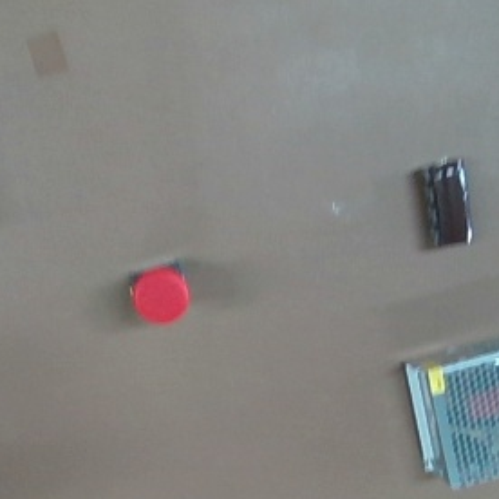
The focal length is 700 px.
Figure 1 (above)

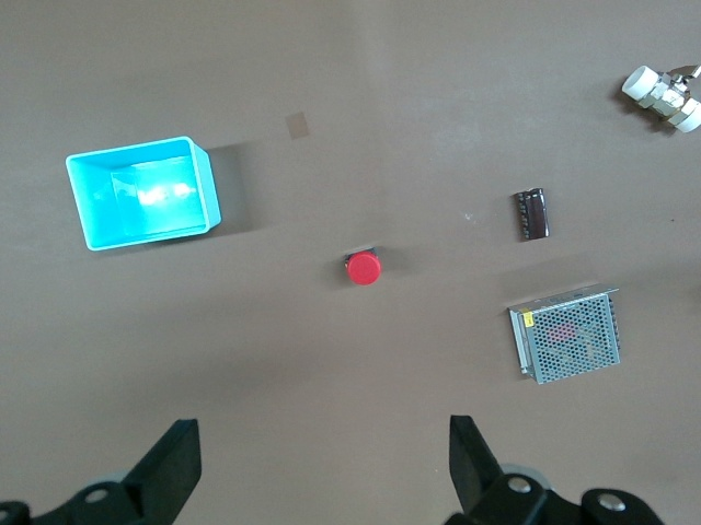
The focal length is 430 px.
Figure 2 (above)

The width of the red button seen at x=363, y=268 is 4 cm.
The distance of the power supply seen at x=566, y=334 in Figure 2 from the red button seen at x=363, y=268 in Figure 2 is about 28 cm.
